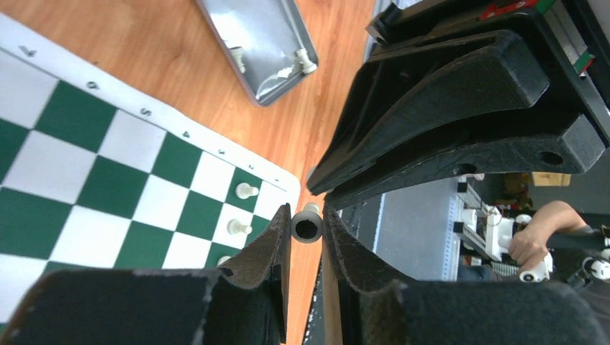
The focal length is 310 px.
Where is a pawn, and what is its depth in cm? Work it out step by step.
Pixel: (247, 190)
Endpoints: (235, 190), (258, 190)
Apparent span = 258 − 235 = 23 px
Physical span ≈ 2.3 cm
Distance from the camera = focal length × physical span ÷ apparent span = 310 × 2.3 ÷ 23 = 31.0 cm
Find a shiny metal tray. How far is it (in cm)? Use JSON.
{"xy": [259, 28], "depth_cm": 32.7}
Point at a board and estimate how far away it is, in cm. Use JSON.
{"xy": [121, 176], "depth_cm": 22.7}
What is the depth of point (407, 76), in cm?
14.3
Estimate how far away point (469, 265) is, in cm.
97.5
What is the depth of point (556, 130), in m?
0.100
